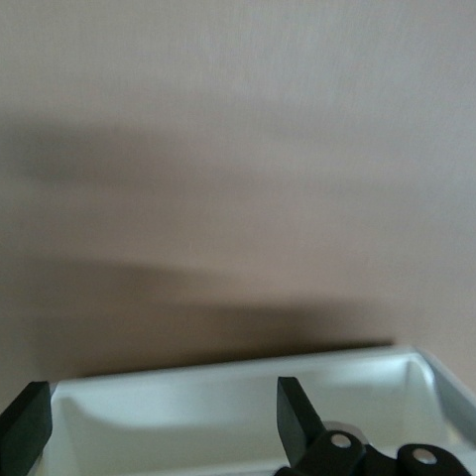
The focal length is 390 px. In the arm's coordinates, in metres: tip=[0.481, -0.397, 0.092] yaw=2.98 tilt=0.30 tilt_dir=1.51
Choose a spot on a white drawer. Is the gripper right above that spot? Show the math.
White drawer: pixel (267, 407)
Going straight down, the gripper lands at: (169, 280)
Gap right in the picture ≈ 0.064 m
Gap up in the picture ≈ -0.088 m
Picture right, in the arm's axes = (cos(yaw), sin(yaw)) = (cos(2.98), sin(2.98)) = (-0.987, 0.161)
Picture up, in the arm's axes = (-sin(yaw), cos(yaw)) = (-0.161, -0.987)
Move = gap right × picture right + gap up × picture up = 0.064 × (-0.987, 0.161) + (-0.088) × (-0.161, -0.987) = (-0.049, 0.097) m
New position = tip + move = (0.481, -0.397) + (-0.049, 0.097) = (0.432, -0.300) m
Length of the move = √((-0.049)² + 0.097²) = 0.109 m
Lined up (within 0.02 m)? 0.109 ≥ 0.02, so no
